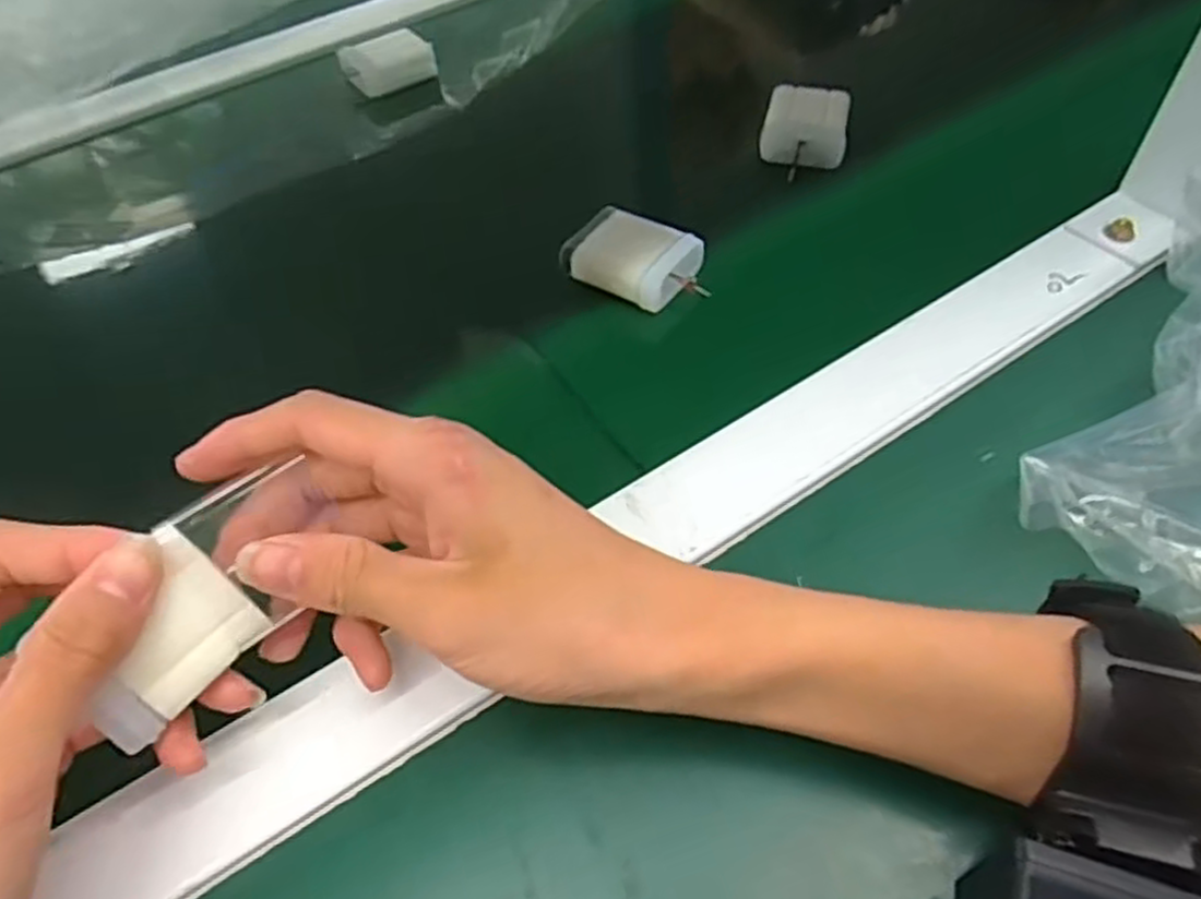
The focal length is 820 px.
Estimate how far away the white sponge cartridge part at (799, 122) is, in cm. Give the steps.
Edges: (759, 134), (847, 133)
Real size ≈ 4.7 cm
Size in pixels = sqrt((847 - 759)^2 + (134 - 133)^2) = 88 px
Distance = focal length * real size / size in pixels = 820 * 4.7 / 88 = 43.8 cm
